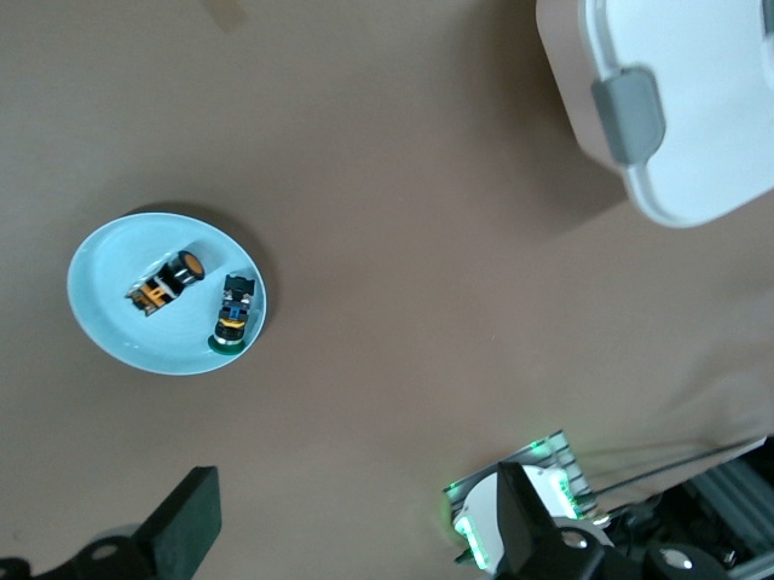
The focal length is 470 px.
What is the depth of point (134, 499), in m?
0.61
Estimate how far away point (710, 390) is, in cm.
68.7
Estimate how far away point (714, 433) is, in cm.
73.8
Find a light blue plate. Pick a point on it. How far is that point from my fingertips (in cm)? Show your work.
Where the fingertips would meet: at (361, 472), depth ≈ 16.4 cm
Light blue plate: at (165, 343), depth ≈ 51.1 cm
Forward = object depth - fingertip depth = 51.1 - 16.4 = 34.7 cm
Right of the fingertips ≈ -23.7 cm
Down from the fingertips ≈ -0.9 cm
Straight-line distance = √(forward² + right² + down²) = √(34.7² + (-23.7)² + (-0.9)²) = 42.0 cm
